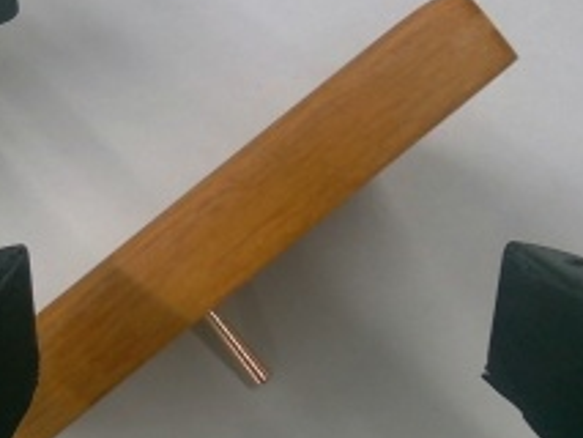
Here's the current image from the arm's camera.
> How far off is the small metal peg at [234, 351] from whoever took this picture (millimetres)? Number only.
214
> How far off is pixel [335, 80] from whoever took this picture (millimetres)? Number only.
118
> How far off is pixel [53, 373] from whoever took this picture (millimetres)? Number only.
97
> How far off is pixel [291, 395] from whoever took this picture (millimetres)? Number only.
212
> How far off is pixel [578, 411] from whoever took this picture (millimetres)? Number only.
83
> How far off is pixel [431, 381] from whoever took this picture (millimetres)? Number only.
209
